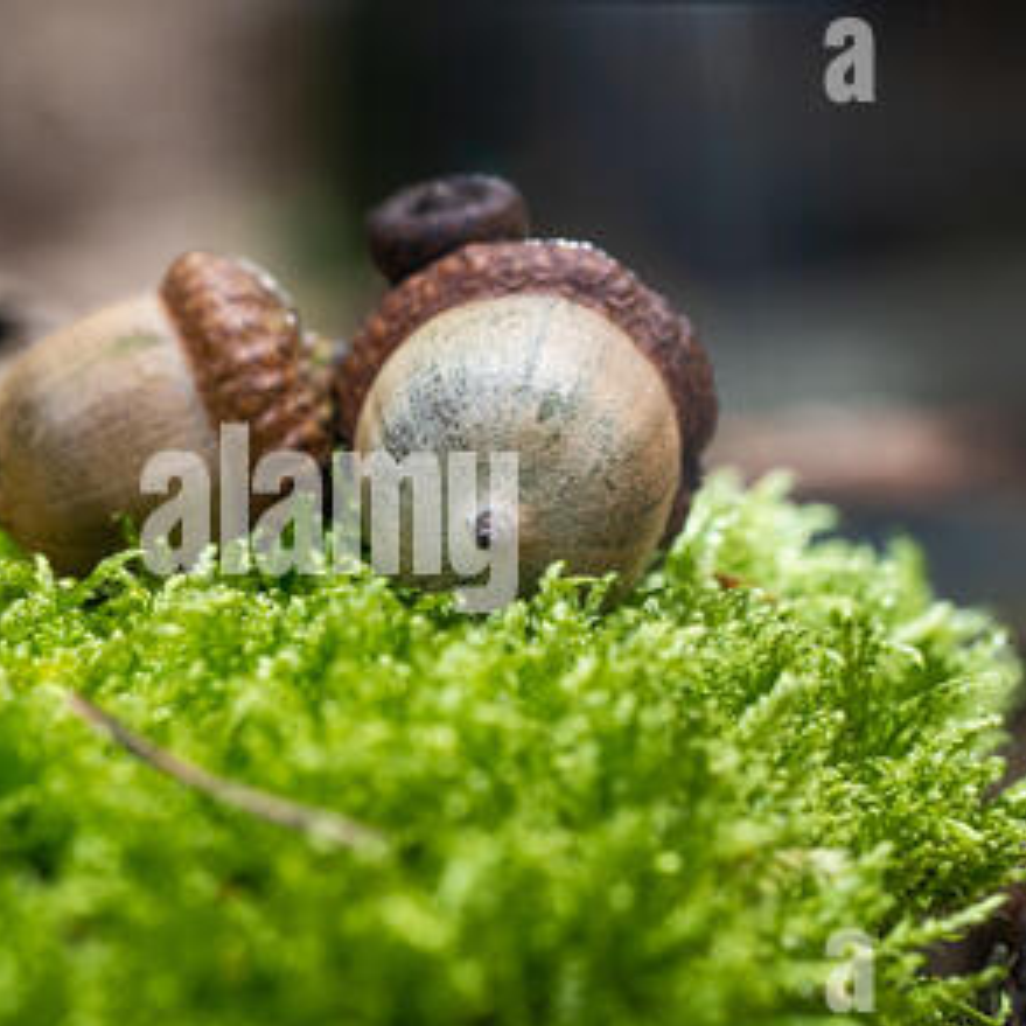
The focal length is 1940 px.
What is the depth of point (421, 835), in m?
0.074
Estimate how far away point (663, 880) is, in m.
0.075
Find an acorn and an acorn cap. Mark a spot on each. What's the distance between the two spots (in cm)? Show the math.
Acorn: pixel (530, 379), depth ~ 9.2 cm
Acorn cap: pixel (562, 281), depth ~ 9.7 cm
Offset in the image plane ~ 0.6 cm
Depth offset = 9.7 - 9.2 = 0.5 cm
Distance = sqrt(offset in the image plane**2 + depth offset**2) = sqrt(0.6**2 + 0.5**2) = 0.8 cm
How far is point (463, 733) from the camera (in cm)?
7.7
